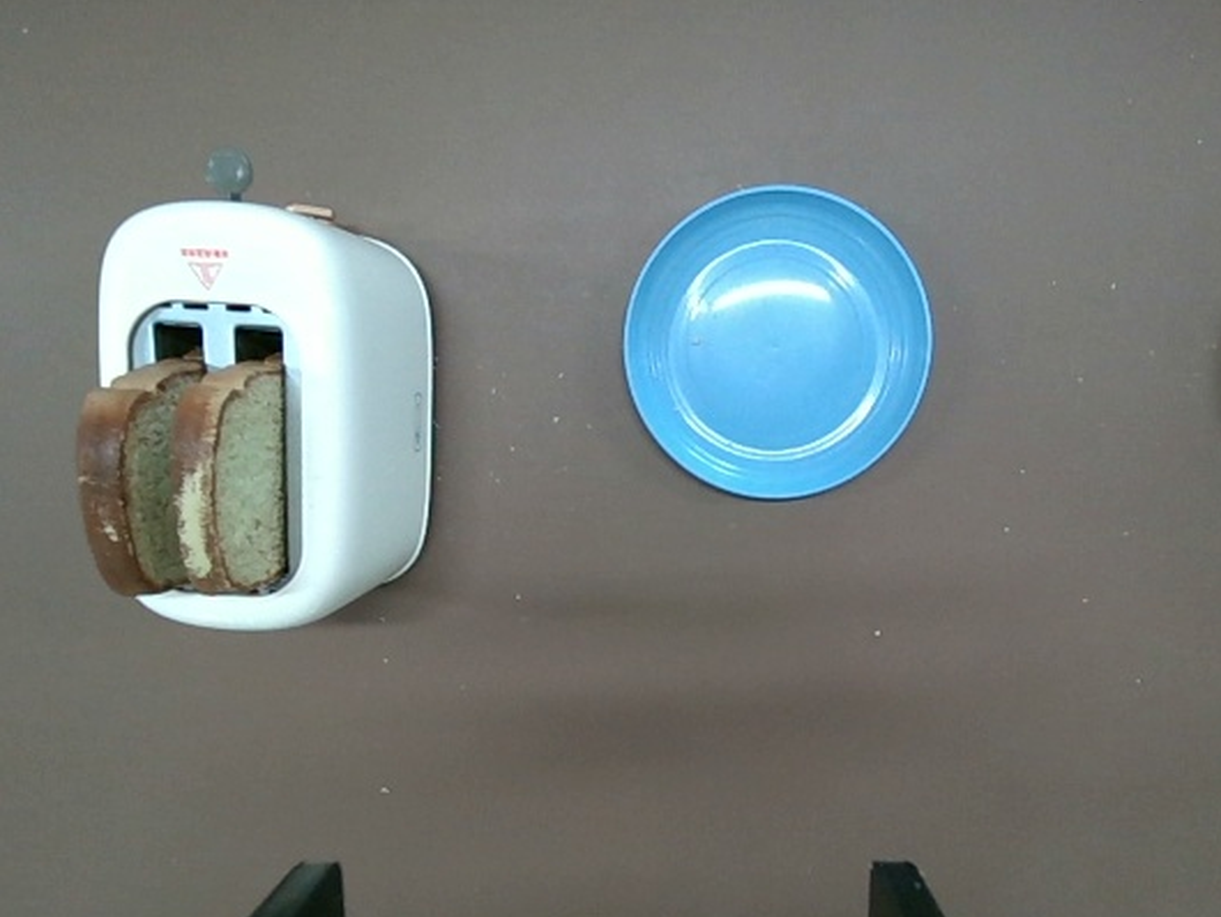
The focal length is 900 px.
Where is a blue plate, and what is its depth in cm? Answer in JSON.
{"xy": [779, 309], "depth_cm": 59.0}
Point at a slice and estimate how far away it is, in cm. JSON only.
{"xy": [123, 436], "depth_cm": 39.0}
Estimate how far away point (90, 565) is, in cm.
64.1
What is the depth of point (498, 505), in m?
0.626
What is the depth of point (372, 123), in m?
0.580
